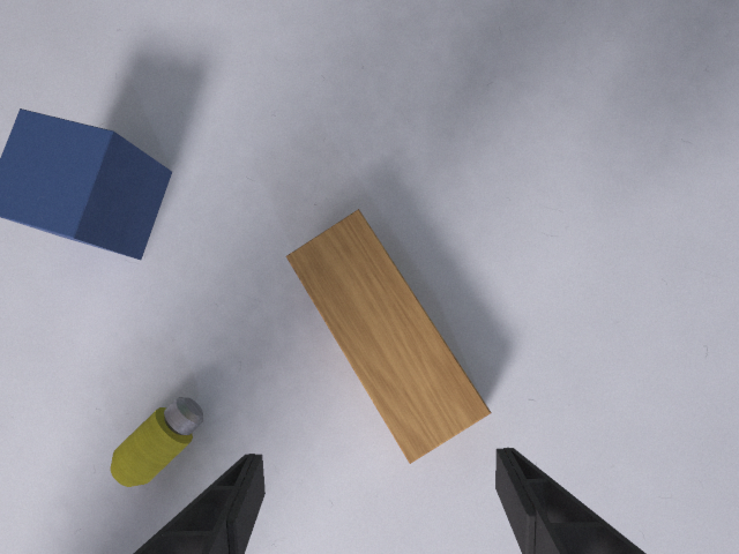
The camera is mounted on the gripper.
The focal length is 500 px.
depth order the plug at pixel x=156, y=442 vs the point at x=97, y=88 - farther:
The point at x=97, y=88
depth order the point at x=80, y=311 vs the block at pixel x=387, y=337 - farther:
The point at x=80, y=311
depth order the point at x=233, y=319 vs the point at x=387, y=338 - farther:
The point at x=233, y=319
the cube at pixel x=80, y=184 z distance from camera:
24.5 cm
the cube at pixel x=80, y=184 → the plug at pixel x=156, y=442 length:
13.3 cm
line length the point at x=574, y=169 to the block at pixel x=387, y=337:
13.6 cm
